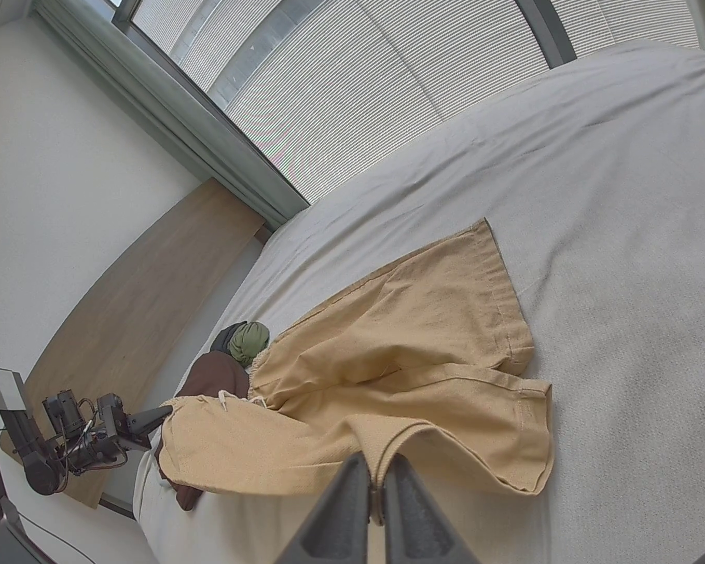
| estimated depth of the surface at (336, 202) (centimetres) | 103.7 |
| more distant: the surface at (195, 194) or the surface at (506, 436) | surface at (195, 194) |
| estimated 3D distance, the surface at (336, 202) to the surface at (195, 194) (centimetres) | 77.9 |
